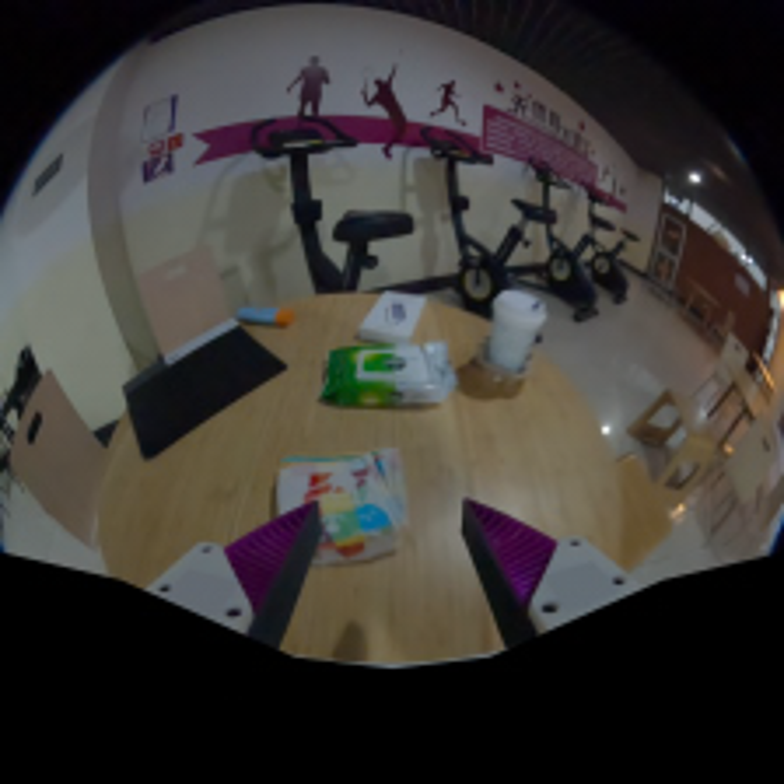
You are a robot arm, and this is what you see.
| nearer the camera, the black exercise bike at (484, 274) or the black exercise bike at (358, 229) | the black exercise bike at (358, 229) |
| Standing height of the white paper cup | 15.4 cm |
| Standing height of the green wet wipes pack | 4.5 cm |
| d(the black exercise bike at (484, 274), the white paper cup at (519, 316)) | 172.0 cm |
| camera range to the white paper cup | 44.5 cm |
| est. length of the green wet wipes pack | 20.5 cm |
